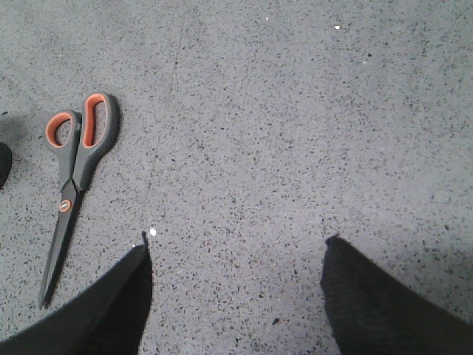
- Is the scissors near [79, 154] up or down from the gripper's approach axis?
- down
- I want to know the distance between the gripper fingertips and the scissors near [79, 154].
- 0.258 meters
